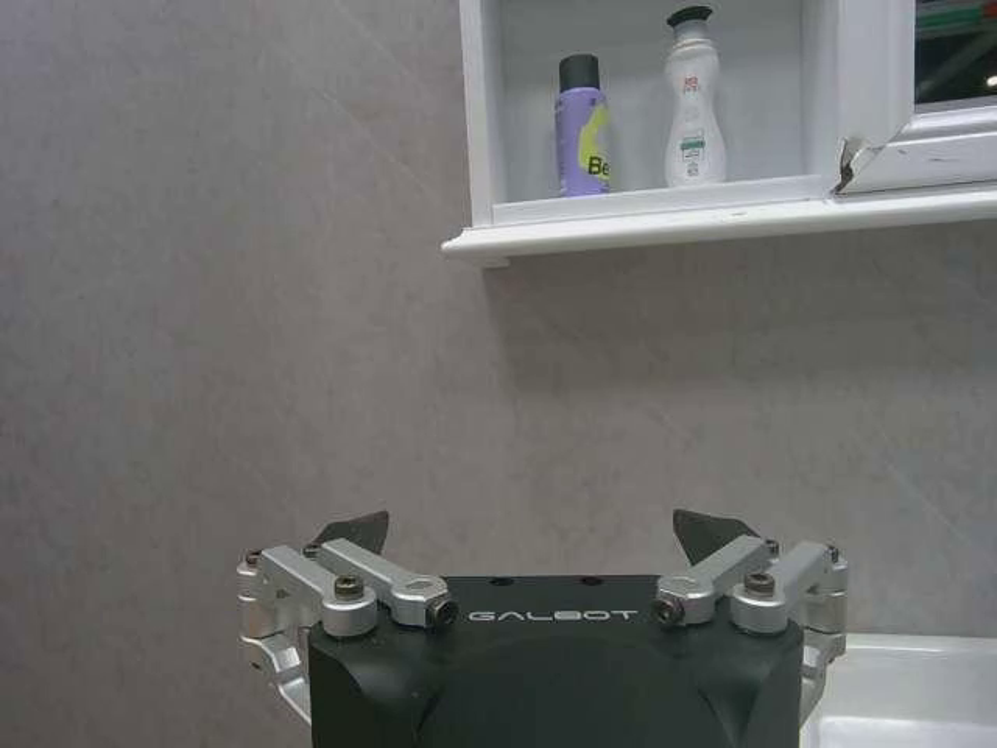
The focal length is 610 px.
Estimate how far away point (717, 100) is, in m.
0.487
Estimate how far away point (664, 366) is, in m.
0.562
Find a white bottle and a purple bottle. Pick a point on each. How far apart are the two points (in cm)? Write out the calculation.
White bottle: pixel (697, 151), depth ≈ 48.0 cm
Purple bottle: pixel (583, 112), depth ≈ 49.1 cm
Offset across the image ≈ 9.6 cm
Depth offset = 49.1 - 48.0 = 1.1 cm
Total distance = sqrt(offset across the image^2 + depth offset^2) = sqrt(9.6^2 + 1.1^2) = 9.7 cm
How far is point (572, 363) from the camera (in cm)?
57.8
